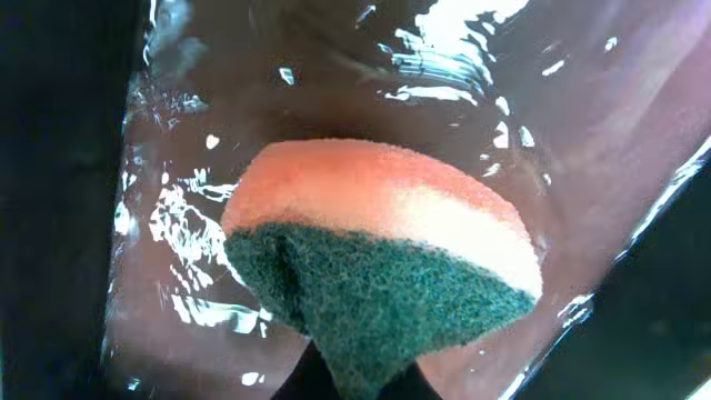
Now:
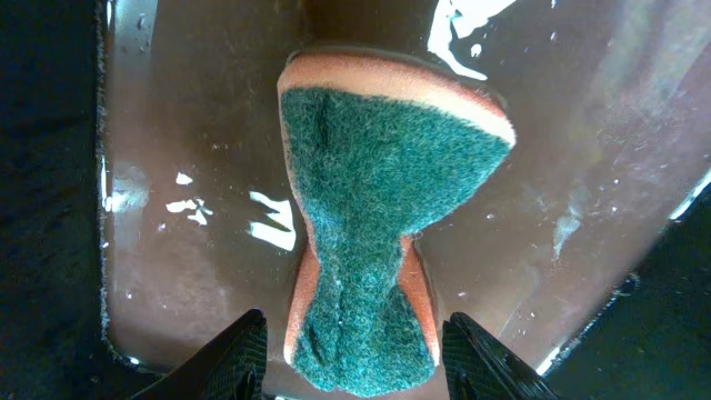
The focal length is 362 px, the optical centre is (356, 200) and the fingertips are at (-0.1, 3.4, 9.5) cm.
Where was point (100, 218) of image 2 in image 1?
[111, 259]
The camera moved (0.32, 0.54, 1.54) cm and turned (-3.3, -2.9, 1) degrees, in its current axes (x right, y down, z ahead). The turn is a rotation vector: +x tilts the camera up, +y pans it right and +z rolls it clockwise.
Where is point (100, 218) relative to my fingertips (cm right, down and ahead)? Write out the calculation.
In image 1: (111, 259)
Lens distortion: small
Without the rotation = (111, 259) rotated by (3.3, 2.9, -1) degrees = (139, 240)
Shift in x = 139 − 100 = 39 px
Pixels from centre = 139 − 356 = -217 px
Depth = (focal length × move right − pixels from centre × move ahead) ÷ shift = (362 × 0.32 − (-217) × 1.54) ÷ 39 = (115.84 − (-334.18)) ÷ 39 = 450.02 ÷ 39 = 11.5 cm
Right of the camera = (x − centre x) × depth ÷ focal length = (100 − 356) × 11.5 ÷ 362 = -8.1 cm
Down from the camera = (y − centre y) × depth ÷ focal length = (218 − 200) × 11.5 ÷ 362 = 0.6 cm
Offset = (right, down, depth) − fingertips = (-8.1, 0.6, 11.5) − (-0.1, 3.4, 9.5) = (-8.0, -2.8, 2.0) cm
Between the fingers? no
